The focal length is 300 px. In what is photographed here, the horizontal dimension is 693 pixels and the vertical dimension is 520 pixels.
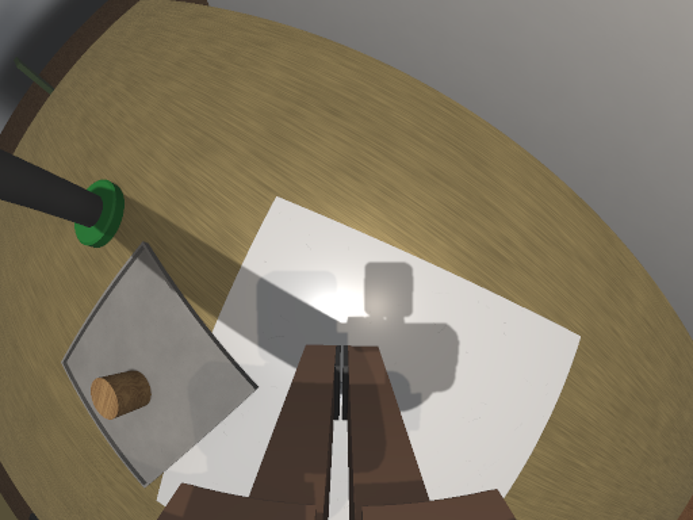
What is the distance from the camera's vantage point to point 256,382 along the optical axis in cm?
26.6

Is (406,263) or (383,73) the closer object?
(406,263)

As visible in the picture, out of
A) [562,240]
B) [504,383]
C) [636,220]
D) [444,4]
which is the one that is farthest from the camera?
[636,220]

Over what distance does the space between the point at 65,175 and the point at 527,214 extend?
0.664 m

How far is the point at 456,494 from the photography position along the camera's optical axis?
0.238 m

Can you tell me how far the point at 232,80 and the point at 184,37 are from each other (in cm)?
18.6

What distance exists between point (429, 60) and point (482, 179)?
1.034ft

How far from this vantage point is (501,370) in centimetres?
26.0

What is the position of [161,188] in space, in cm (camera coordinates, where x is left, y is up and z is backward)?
(22.1, 8.5, -30.3)

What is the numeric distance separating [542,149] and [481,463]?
1.705 feet

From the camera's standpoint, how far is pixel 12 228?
1.022 ft

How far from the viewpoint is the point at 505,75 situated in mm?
368

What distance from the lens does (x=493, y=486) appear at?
0.237 metres

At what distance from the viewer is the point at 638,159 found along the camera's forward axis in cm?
28.9

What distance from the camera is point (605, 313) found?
0.263 metres

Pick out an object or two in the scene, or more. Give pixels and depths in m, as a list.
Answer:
- tray [167, 358]: 0.268 m
- cylinder [121, 393]: 0.214 m

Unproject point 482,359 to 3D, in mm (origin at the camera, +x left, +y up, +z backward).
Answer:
(-134, -98, -262)

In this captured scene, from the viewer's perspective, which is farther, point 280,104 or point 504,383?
point 280,104
